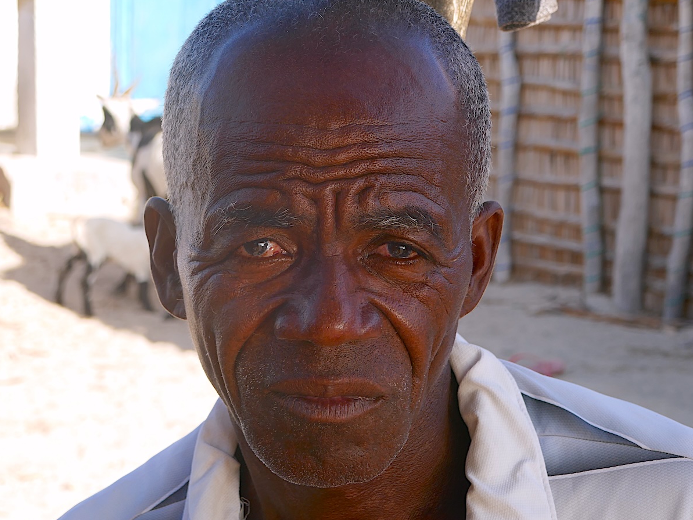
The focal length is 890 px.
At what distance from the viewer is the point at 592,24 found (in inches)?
252

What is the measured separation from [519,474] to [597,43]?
221 inches

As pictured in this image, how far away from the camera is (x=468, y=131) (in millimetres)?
1384

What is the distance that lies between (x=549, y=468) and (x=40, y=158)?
7.53 m

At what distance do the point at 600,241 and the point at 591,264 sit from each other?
19 cm

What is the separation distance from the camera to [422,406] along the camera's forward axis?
4.64 feet

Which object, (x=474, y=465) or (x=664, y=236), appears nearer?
(x=474, y=465)

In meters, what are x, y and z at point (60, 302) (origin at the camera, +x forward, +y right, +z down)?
(6.29, -2.03, 0.30)

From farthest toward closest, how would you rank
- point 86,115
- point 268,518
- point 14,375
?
point 86,115, point 14,375, point 268,518

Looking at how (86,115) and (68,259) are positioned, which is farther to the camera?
(86,115)

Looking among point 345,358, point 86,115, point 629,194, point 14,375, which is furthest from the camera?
point 86,115

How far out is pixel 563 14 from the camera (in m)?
6.68

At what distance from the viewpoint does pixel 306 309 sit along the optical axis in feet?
4.02

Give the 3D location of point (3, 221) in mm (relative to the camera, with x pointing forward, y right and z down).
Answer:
(7737, -3006, -336)

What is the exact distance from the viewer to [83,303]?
6.35 metres

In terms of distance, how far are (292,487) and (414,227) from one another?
0.49 metres

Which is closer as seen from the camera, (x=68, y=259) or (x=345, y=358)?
(x=345, y=358)

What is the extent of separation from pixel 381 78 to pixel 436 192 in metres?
0.19

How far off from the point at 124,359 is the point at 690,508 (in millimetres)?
4366

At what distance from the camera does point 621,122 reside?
6502 millimetres

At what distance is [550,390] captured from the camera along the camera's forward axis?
5.00 ft

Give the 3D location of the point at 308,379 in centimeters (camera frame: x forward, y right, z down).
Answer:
(123, -5, 16)

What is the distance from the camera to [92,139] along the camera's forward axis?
1142 centimetres
